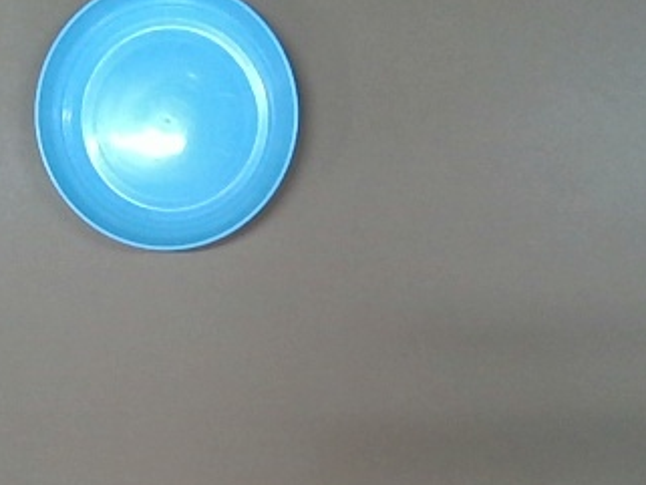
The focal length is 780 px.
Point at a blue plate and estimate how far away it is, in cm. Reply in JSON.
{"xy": [168, 103], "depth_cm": 59.9}
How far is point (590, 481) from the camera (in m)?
0.637
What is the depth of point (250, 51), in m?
0.583
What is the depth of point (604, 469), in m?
0.635
